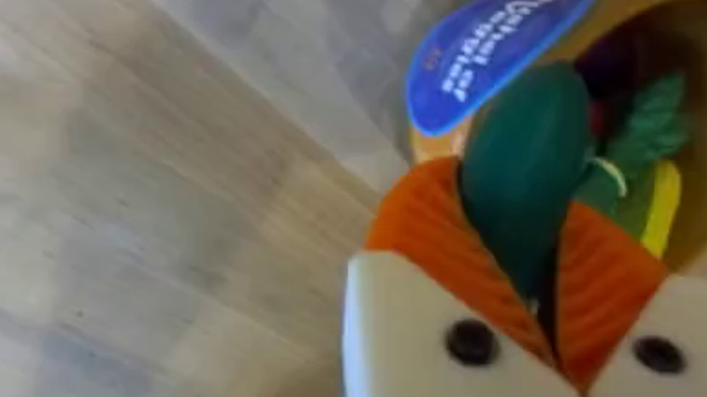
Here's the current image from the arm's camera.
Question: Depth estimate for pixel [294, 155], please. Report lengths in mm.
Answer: ~303 millimeters.

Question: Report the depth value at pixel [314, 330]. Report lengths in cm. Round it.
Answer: ~35 centimeters.

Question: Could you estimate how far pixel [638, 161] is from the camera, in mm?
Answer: ~291 millimeters.

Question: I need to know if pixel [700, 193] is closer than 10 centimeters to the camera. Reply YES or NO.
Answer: NO.

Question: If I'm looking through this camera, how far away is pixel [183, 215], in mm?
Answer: ~294 millimeters.

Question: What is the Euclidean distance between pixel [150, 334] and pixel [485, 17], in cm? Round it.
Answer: ~21 centimeters.

